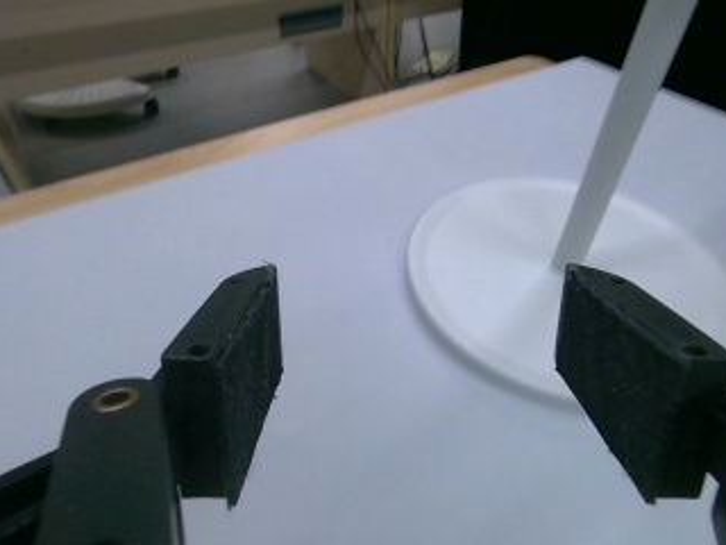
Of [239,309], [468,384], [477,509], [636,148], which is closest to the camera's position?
[239,309]

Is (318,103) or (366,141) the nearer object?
(366,141)

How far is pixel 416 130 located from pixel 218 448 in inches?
17.54

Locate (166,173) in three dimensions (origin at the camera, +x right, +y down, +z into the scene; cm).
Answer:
(-17.3, -8.7, 43.4)

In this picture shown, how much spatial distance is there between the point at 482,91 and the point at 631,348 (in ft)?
1.718

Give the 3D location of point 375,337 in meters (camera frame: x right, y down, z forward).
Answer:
(0.007, 0.038, 0.292)

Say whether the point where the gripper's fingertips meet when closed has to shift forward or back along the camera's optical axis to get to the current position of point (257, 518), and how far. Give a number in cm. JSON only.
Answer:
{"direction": "forward", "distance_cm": 10.4}

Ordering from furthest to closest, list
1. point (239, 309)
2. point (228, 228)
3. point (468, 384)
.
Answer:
point (228, 228) → point (468, 384) → point (239, 309)

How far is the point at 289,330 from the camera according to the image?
0.971 feet

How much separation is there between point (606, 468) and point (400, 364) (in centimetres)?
11.4

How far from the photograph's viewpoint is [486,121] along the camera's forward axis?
49.4cm

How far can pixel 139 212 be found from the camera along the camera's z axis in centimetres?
38.1

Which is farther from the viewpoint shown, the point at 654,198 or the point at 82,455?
the point at 654,198

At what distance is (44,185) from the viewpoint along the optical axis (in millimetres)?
1554

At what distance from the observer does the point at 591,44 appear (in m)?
1.160

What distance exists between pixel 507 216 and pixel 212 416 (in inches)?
13.06

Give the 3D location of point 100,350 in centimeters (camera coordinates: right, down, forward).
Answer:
(-15.1, 4.5, 28.4)

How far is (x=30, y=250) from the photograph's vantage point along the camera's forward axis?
0.346 metres

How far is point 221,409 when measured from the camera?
0.070 metres

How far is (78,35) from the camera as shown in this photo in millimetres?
1226

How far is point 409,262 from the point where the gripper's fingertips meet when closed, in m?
0.216

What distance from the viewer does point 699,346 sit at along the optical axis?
70mm

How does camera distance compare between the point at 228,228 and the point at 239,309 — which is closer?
the point at 239,309

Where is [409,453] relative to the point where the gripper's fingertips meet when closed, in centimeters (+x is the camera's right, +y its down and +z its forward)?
(1.2, 8.1, 12.7)

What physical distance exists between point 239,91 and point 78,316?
1.924 meters

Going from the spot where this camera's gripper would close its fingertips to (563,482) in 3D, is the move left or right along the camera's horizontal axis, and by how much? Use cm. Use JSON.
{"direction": "right", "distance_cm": 8.4}

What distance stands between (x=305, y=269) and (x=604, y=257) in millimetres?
205
